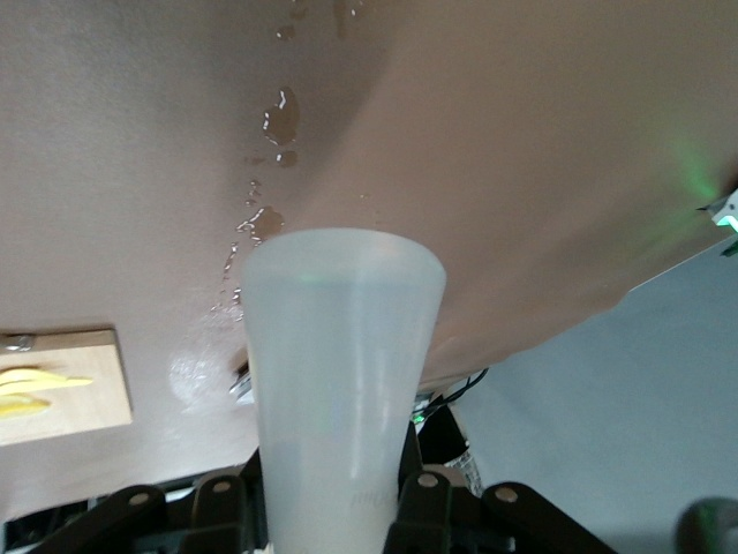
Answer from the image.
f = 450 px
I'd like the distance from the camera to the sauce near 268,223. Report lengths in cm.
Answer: About 33.0 cm.
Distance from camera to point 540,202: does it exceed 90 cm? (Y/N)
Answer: N.
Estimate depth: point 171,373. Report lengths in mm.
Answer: About 577 mm.
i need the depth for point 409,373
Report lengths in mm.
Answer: About 131 mm.
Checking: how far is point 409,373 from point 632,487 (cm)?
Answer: About 172.2 cm.
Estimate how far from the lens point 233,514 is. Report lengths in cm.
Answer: About 10.2 cm.
